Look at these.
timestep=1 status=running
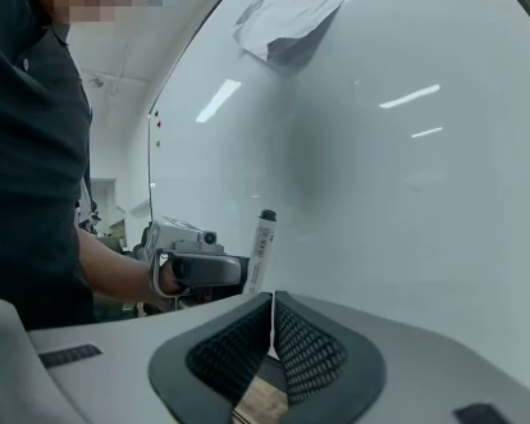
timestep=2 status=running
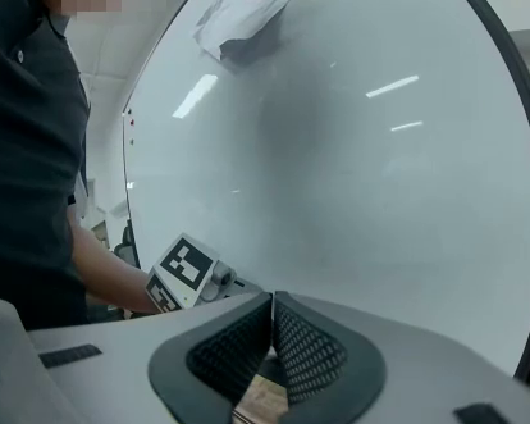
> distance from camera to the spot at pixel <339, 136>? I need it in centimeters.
Around 18.1 cm.
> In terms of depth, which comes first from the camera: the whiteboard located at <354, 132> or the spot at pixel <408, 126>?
The spot at pixel <408, 126>.
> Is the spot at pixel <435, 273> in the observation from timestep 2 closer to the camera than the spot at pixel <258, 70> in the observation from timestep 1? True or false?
True.
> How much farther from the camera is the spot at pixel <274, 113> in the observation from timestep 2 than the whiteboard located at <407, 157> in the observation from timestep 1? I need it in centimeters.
7.8 cm.
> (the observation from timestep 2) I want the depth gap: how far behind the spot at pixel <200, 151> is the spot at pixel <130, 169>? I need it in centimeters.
Around 43.0 cm.
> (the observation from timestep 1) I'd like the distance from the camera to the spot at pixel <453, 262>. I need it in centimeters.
Around 12.8 cm.
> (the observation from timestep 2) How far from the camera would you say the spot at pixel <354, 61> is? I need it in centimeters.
Around 15.4 cm.
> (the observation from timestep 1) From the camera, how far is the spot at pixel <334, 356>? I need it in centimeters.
Around 5.6 cm.
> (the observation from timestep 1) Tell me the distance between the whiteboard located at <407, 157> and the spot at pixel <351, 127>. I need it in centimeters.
Around 6.9 cm.
